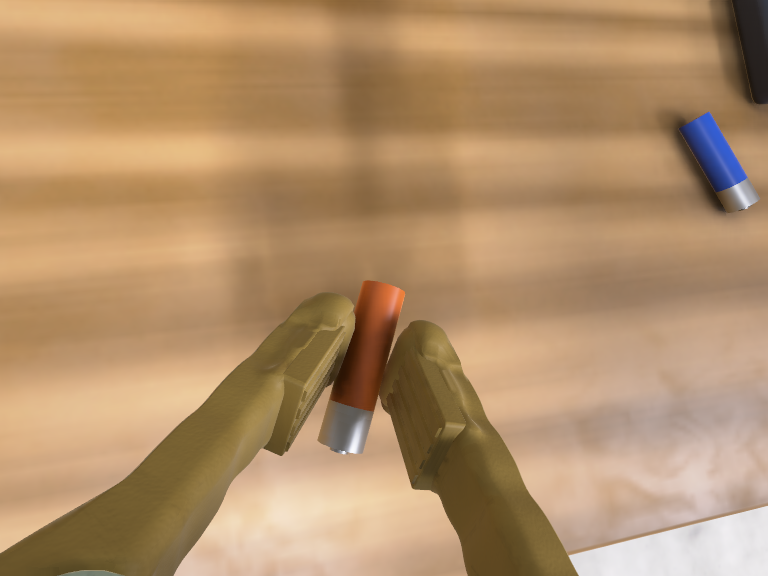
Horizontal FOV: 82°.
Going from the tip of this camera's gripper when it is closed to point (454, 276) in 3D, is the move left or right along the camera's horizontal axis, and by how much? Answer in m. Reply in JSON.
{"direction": "right", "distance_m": 0.036}

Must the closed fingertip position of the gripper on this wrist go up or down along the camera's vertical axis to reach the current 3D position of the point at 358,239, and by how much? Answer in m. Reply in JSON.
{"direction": "up", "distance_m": 0.039}

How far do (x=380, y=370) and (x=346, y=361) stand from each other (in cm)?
1.0

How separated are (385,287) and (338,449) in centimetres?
4.8

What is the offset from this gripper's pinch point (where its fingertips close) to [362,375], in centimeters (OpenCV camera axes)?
(-0.1, 0.7, -0.8)

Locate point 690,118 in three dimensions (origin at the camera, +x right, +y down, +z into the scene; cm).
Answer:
(15.8, -8.7, 22.7)

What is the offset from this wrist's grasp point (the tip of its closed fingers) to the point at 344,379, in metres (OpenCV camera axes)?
(-0.007, 0.008, -0.007)

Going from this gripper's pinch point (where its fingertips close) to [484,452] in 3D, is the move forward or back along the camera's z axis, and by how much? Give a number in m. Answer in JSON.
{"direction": "back", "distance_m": 0.040}

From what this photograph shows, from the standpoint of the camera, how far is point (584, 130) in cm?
21.5

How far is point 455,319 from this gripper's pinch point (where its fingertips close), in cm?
6.8

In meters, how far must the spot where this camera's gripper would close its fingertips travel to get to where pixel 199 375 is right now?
0.077

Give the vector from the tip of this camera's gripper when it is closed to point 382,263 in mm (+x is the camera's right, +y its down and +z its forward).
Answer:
(4, -29, 54)

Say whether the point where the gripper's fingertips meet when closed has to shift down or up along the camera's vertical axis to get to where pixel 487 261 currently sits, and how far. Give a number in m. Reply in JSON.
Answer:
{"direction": "up", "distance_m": 0.030}

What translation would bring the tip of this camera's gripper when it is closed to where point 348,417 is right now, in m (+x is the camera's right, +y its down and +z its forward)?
(-0.005, 0.018, -0.010)

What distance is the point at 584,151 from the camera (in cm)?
21.3

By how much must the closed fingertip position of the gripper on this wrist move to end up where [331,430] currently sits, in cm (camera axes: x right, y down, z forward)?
(-1.0, 2.2, -1.0)

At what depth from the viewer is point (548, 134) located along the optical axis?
0.211m

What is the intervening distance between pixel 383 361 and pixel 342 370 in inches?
0.49

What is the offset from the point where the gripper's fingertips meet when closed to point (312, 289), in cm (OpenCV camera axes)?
(-2.5, -1.8, 4.7)

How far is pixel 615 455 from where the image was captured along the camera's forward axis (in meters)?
0.200
